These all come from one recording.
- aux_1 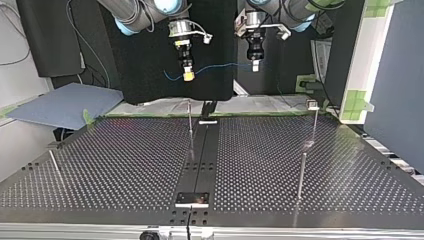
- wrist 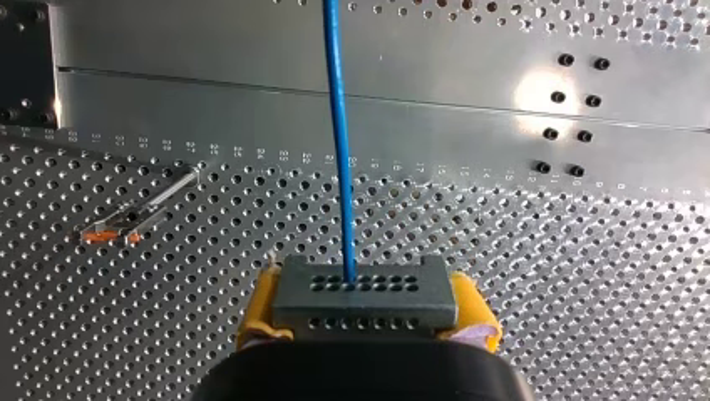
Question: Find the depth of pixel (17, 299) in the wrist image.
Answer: I'd say 477 millimetres.

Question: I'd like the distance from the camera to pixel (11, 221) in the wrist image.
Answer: 456 millimetres, roughly.

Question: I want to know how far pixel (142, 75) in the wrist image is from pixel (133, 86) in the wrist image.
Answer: Roughly 12 millimetres.

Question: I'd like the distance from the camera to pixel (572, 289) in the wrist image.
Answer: 482 millimetres from the camera.

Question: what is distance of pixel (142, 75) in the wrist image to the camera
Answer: Roughly 420 millimetres from the viewpoint.

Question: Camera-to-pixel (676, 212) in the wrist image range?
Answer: That's 457 millimetres.

